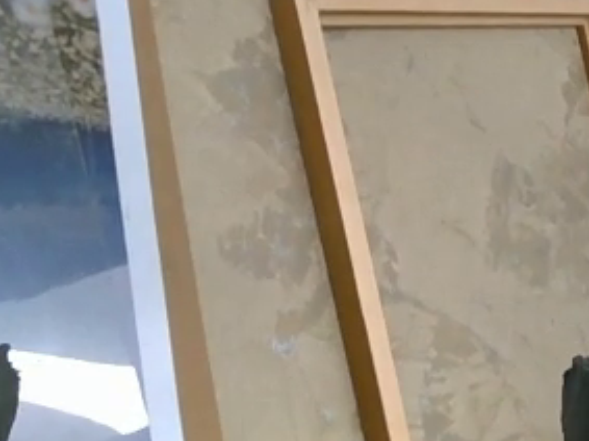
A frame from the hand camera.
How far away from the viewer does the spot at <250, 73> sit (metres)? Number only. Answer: 0.480
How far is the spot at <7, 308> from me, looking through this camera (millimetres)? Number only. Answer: 375
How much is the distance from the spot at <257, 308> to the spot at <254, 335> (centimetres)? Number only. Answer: 1.4
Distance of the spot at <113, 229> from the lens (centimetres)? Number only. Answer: 41.1
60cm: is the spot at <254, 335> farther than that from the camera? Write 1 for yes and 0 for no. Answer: 0
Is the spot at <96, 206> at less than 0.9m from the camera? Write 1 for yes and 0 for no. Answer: 1
